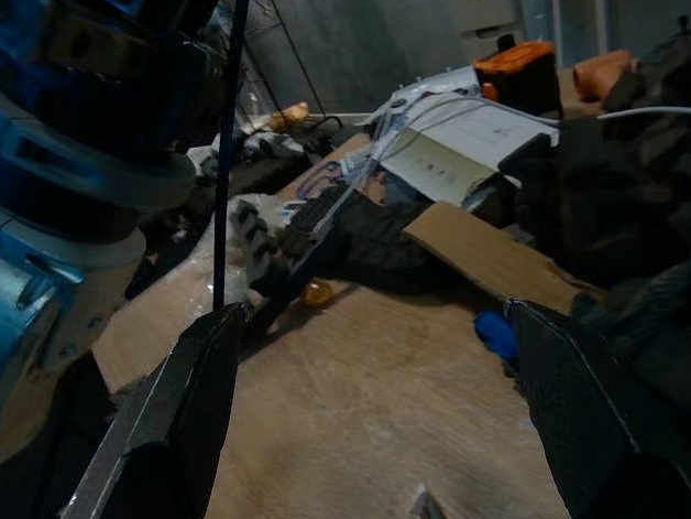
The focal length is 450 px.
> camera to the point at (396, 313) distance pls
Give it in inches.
About 13.9 inches
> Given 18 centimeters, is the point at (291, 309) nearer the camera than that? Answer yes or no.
No
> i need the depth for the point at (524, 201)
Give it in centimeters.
About 28.0 centimeters
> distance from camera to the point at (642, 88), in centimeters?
About 31.8 centimeters
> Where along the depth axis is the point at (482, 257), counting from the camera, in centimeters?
About 29.2 centimeters
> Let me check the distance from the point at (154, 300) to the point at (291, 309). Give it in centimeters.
About 21.9 centimeters
